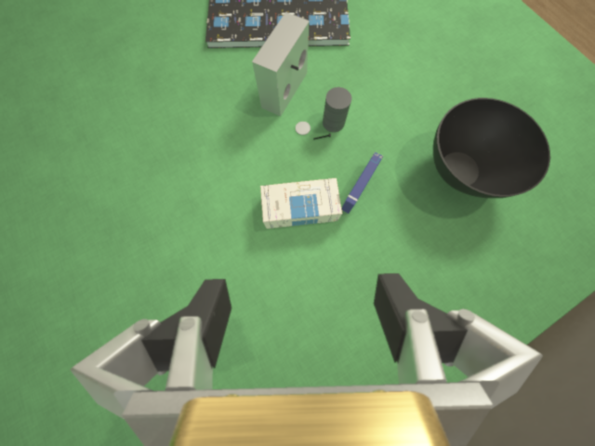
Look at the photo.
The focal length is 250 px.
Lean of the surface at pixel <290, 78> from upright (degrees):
0 degrees
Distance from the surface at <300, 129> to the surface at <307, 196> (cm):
12.7cm
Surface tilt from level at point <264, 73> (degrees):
90 degrees
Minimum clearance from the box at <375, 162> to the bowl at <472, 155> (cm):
6.0cm
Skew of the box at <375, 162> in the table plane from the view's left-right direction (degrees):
58 degrees
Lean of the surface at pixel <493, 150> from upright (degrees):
39 degrees
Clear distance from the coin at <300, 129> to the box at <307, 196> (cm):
9.2cm
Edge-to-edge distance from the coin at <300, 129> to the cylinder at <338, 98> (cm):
2.0cm
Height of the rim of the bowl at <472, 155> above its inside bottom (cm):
6.5cm
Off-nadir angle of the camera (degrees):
14 degrees
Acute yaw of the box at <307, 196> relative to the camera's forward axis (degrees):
85 degrees
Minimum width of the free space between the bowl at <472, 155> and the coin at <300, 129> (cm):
17.2cm
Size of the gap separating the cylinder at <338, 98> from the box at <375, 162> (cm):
6.9cm
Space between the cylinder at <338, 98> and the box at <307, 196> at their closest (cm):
9.3cm
